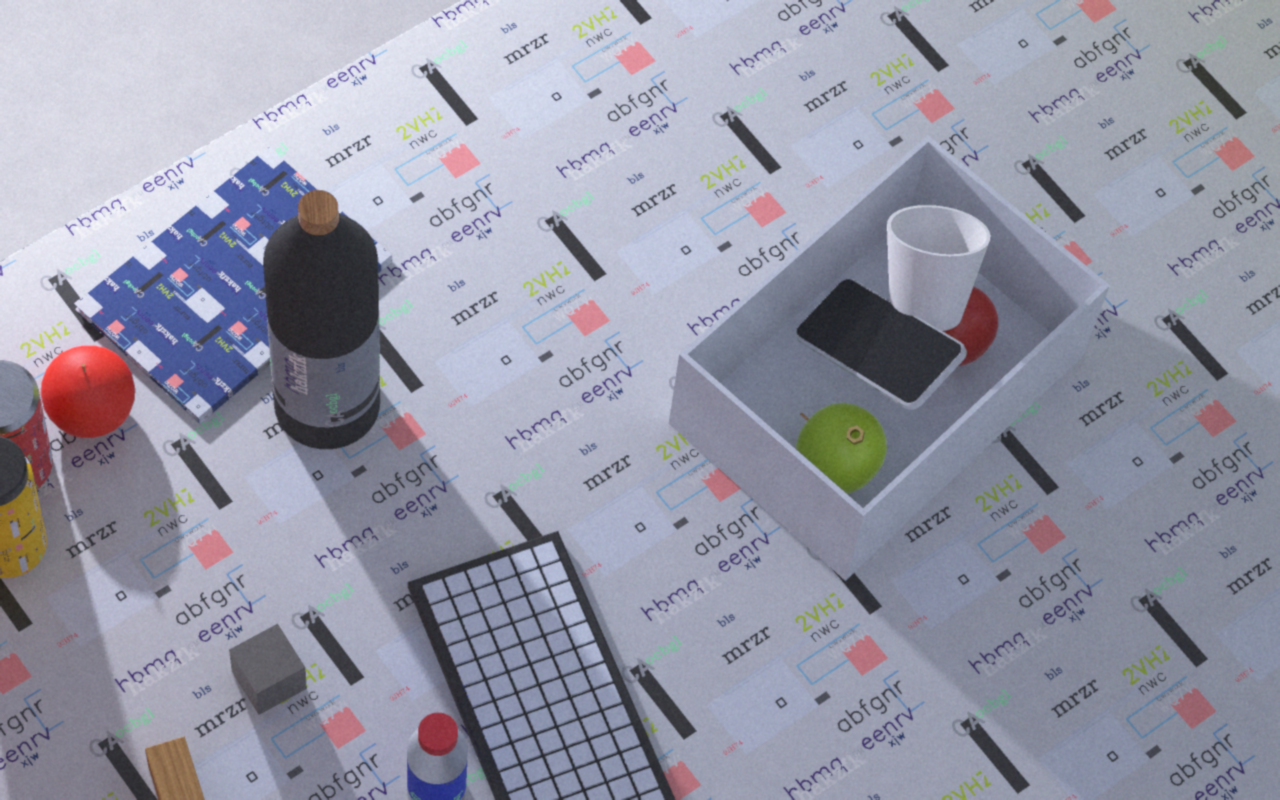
<question>How far is the bottle at column 437, row 760 from me, looking through this camera? Give it in m. Number only.</question>
<answer>2.47</answer>
<question>distance camera the point at column 742, row 340
Give it in m. Number only.</question>
<answer>2.71</answer>
<question>i need the depth for the cup at column 934, row 262
Give it in m. Number only.</question>
<answer>2.63</answer>
<question>The point at column 210, row 379 is how far from the camera? Give it in m. Number only.</question>
<answer>2.71</answer>
<question>Quick one: depth of the phone at column 880, row 343? Give it in m. Number only.</question>
<answer>2.66</answer>
<question>Please report the distance between the lens and the point at column 83, row 543. Give it in m. Number only.</question>
<answer>2.64</answer>
<question>Depth reading at the point at column 692, row 223? Give it in m. Number only.</question>
<answer>2.82</answer>
<question>How far off is the point at column 1191, row 588 from whoever took this picture? Give it in m. Number only.</question>
<answer>2.69</answer>
